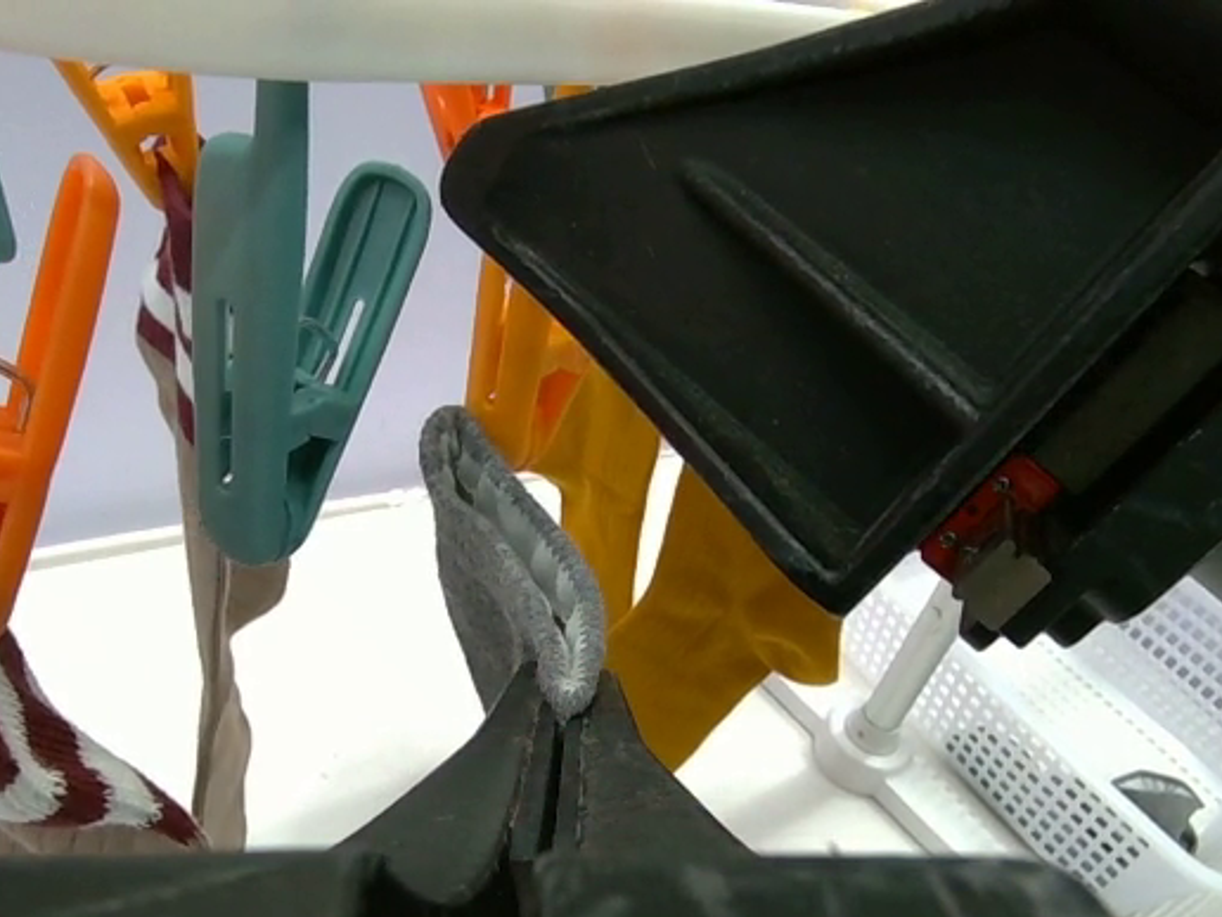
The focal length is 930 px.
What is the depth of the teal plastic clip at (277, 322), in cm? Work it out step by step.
True span ≈ 2.5 cm
Opposite edges: (195, 321), (394, 324)
Apparent span = sqrt((394 - 195)^2 + (324 - 321)^2) = 199 px
Distance from the camera = focal length * true span / apparent span = 930 * 2.5 / 199 = 11.7 cm
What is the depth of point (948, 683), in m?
0.56
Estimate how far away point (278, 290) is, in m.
0.11
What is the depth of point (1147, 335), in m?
0.10
